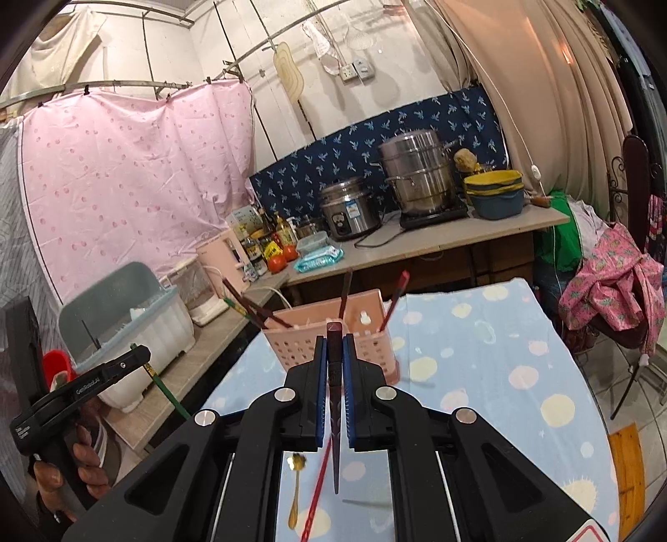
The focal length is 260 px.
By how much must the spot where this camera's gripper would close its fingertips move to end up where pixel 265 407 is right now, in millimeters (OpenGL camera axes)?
(-21, -1, 62)

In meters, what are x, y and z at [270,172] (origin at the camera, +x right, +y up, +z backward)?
(-0.388, 0.648, -1.428)

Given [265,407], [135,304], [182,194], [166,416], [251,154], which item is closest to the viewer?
[265,407]

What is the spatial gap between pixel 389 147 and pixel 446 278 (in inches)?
21.74

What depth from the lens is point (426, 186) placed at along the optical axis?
0.903 m

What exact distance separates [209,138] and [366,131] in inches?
33.35

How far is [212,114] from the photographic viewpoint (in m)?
1.103

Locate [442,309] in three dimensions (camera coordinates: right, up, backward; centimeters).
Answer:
(22.8, -6.2, -51.7)

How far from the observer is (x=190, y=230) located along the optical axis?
1.032 metres

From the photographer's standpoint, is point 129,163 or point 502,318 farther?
point 129,163

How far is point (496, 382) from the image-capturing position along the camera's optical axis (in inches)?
11.85

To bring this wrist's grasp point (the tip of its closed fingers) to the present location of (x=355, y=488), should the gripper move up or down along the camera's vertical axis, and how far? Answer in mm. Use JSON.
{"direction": "down", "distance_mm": 220}

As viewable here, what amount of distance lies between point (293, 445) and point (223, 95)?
5.568 ft

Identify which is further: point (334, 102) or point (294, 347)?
point (334, 102)

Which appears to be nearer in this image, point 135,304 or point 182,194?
point 135,304

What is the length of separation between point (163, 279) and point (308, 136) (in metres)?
1.124

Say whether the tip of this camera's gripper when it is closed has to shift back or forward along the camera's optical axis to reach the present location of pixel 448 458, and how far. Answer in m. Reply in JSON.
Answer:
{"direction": "back", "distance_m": 0.075}

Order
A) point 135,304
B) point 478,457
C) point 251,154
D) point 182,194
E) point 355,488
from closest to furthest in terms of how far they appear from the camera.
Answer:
point 478,457 → point 355,488 → point 135,304 → point 182,194 → point 251,154

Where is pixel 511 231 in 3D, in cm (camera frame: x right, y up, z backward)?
(56.2, 15.6, -67.4)

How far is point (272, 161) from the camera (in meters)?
1.491

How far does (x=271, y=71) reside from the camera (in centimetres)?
118.7

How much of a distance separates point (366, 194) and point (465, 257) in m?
0.523

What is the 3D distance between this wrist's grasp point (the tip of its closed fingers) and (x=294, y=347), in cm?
27.1

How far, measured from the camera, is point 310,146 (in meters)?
1.291

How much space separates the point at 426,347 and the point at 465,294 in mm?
181

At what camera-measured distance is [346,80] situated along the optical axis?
114.4 cm

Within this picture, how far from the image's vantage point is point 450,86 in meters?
0.982
